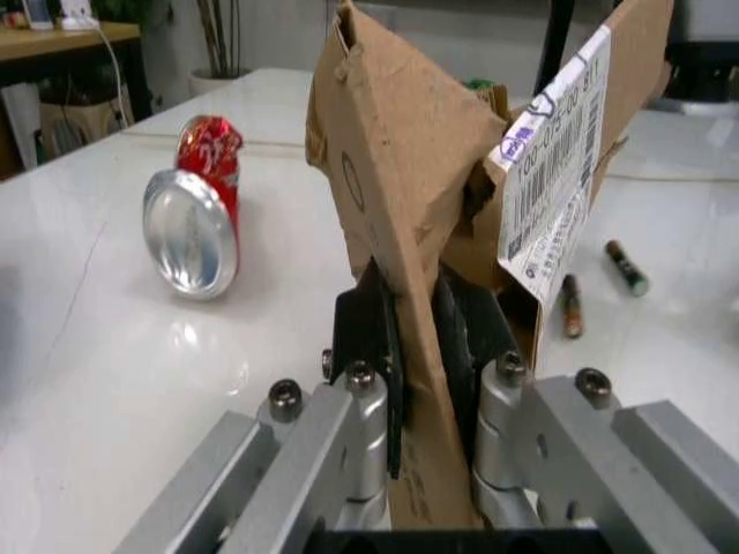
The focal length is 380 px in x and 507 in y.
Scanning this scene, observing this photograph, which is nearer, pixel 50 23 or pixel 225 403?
pixel 225 403

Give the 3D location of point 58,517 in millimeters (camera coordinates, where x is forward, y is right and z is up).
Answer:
(126, -104, -61)

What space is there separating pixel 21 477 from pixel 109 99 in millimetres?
2193

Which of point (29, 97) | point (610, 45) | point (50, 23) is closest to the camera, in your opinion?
point (610, 45)

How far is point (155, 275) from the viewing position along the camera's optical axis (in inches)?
8.94

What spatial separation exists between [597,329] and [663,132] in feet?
1.552

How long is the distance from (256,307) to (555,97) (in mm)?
163

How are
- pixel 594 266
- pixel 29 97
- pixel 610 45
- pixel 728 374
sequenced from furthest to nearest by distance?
pixel 29 97
pixel 594 266
pixel 728 374
pixel 610 45

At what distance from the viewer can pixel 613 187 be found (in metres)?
0.364

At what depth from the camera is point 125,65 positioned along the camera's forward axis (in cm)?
134.3

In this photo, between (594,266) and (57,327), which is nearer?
(57,327)

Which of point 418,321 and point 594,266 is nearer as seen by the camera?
point 418,321

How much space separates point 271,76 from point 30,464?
0.625 m

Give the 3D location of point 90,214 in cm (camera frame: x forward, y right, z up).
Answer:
(27.8, -20.6, 3.7)

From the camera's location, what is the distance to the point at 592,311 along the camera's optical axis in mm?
222

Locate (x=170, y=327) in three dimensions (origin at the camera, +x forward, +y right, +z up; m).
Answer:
(0.195, -0.103, -0.019)

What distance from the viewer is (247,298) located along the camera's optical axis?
216mm

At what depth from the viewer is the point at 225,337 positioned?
19.2 cm

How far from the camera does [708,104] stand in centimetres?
67.9

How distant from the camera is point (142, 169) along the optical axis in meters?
0.344

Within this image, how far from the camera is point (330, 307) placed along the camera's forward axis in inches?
8.38

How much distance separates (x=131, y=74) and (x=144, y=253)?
1.424 metres

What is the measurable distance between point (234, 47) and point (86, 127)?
86.6cm
